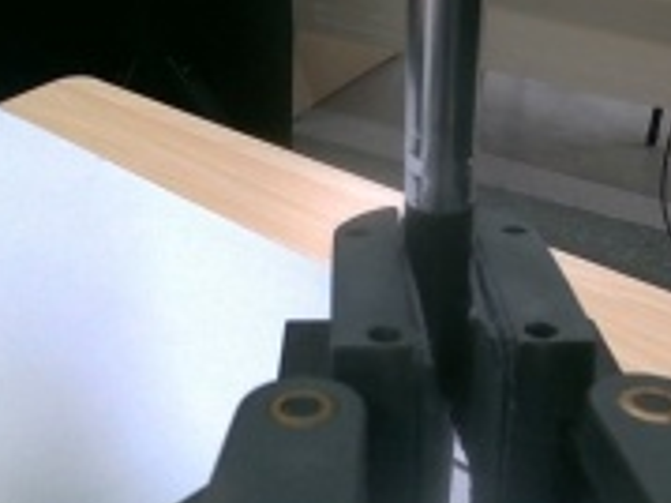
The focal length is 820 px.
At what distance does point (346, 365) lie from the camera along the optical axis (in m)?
0.079

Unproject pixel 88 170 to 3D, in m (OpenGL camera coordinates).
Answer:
(-0.151, 0.050, -0.503)

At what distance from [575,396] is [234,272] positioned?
0.340 metres

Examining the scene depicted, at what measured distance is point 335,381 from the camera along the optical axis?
0.080 meters

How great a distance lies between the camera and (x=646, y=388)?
72 millimetres

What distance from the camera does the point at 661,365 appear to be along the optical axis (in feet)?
1.170

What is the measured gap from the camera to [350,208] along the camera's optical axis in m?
0.487

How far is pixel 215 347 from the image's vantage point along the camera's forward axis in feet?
1.196

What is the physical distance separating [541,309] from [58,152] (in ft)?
1.621

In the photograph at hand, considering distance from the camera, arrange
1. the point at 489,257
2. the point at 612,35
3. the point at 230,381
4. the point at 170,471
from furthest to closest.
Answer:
the point at 612,35 → the point at 230,381 → the point at 170,471 → the point at 489,257

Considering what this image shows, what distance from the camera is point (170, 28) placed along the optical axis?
1.377 metres

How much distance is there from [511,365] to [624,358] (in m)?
0.310

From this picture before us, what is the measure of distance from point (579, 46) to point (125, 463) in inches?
53.79

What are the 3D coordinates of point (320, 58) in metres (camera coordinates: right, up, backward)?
(-0.036, 0.487, -2.044)

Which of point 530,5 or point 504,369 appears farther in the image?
point 530,5

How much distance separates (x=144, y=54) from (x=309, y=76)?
710 millimetres

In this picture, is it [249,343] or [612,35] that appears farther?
[612,35]

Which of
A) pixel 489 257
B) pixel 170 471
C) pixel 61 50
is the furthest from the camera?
pixel 61 50

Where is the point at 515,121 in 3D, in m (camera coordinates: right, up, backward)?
(0.440, 0.316, -1.969)

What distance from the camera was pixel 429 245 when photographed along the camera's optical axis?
3.77 inches

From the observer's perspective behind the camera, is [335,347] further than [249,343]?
No

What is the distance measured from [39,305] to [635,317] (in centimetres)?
28.7

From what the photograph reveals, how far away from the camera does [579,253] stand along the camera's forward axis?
1.543m
